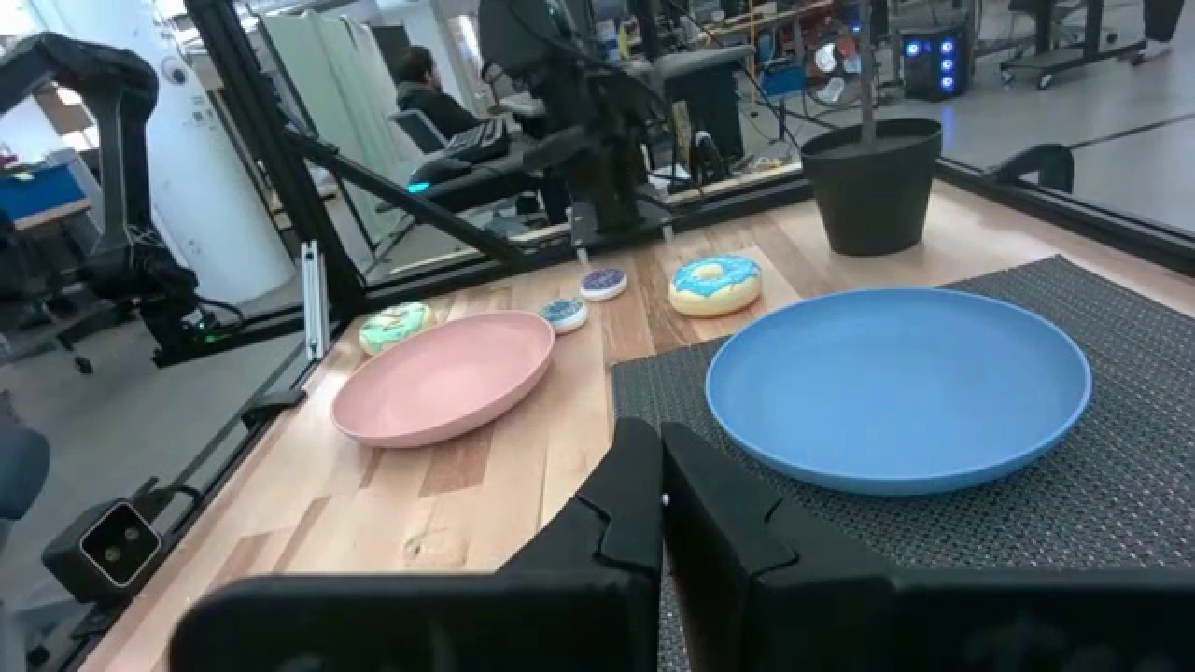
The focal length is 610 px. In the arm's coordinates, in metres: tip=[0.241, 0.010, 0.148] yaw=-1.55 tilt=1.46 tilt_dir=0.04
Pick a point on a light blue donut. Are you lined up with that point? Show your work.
Light blue donut: pixel (740, 269)
Where the gripper would land if lowered vertically: below the picture
Gap right in the picture ~ 0.085 m
Gap up in the picture ~ 0.412 m
Picture right, in the arm's axes = (cos(yaw), sin(yaw)) = (cos(-1.55), sin(-1.55)) = (0.021, -1.000)
Picture up, in the arm's axes = (-sin(yaw), cos(yaw)) = (1.000, 0.021)
Move = gap right * picture right + gap up * picture up = 0.085 * (0.021, -1.000) + 0.412 * (1.000, 0.021) = (0.414, -0.076) m
New position = tip + move = (0.241, 0.010) + (0.414, -0.076) = (0.655, -0.066) m
Distance to move = sqrt(0.414**2 + (-0.076)**2) = 0.421 m
Lined up (within 0.02 m)? 0.421 >= 0.02, so no
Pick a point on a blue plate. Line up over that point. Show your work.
Blue plate: pixel (889, 391)
Where the gripper would land if lowered vertically: below the picture
Gap right in the picture ~ 0.133 m
Gap up in the picture ~ 0.221 m
Picture right, in the arm's axes = (cos(yaw), sin(yaw)) = (cos(-1.55), sin(-1.55)) = (0.021, -1.000)
Picture up, in the arm's axes = (-sin(yaw), cos(yaw)) = (1.000, 0.021)
Move = gap right * picture right + gap up * picture up = 0.133 * (0.021, -1.000) + 0.221 * (1.000, 0.021) = (0.224, -0.128) m
New position = tip + move = (0.241, 0.010) + (0.224, -0.128) = (0.465, -0.118) m
Distance to move = sqrt(0.224**2 + (-0.128)**2) = 0.258 m
Lined up to begin with (within 0.02 m)? 0.258 >= 0.02, so no
